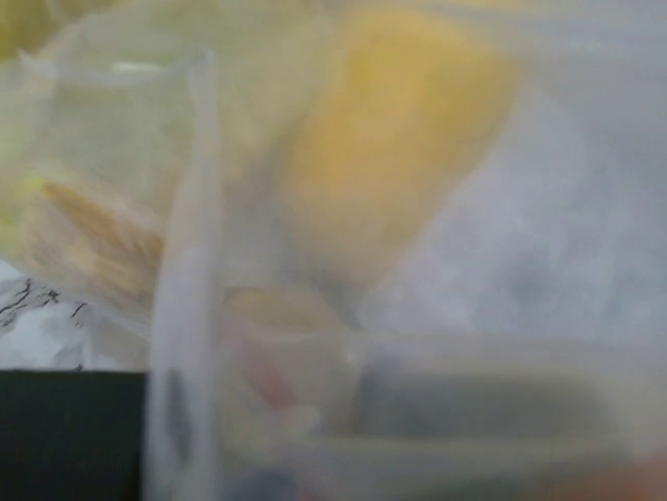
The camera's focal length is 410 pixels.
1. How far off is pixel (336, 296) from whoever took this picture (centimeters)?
16.8
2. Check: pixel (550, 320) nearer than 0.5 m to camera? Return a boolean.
true
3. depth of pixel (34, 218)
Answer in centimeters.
14.1
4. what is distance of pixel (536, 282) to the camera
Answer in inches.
8.3
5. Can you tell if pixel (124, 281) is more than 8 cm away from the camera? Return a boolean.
true
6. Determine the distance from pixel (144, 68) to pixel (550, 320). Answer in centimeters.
23.3
